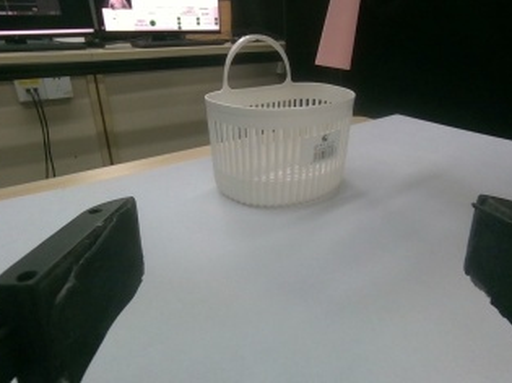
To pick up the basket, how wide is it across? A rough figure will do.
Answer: 6 inches
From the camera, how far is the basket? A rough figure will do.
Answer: 12 inches or so.
